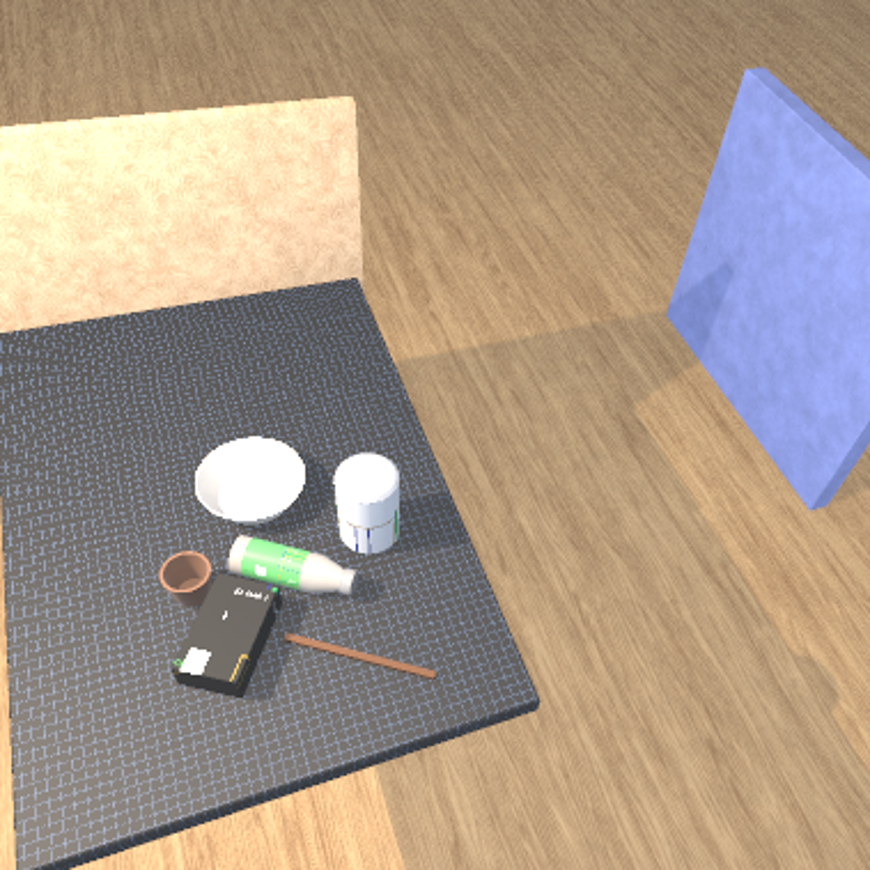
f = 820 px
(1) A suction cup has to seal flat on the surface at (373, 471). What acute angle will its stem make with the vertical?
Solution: ~0°
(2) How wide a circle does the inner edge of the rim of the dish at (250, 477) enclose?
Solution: ~0.126 m
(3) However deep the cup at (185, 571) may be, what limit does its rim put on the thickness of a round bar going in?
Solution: ~0.047 m
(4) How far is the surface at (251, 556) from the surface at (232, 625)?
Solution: ~0.087 m
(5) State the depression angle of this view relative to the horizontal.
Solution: ~48°
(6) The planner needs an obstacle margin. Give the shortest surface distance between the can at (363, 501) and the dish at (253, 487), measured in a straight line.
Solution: ~0.053 m
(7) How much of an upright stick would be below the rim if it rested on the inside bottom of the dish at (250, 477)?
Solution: ~0.034 m
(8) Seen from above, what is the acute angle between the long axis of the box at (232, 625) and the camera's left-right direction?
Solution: ~76°
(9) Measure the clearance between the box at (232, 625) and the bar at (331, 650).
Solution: ~0.018 m
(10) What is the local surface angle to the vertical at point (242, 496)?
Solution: ~90°
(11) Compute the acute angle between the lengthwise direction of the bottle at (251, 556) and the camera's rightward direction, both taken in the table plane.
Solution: ~16°
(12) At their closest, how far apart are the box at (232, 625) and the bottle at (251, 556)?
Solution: ~0.013 m
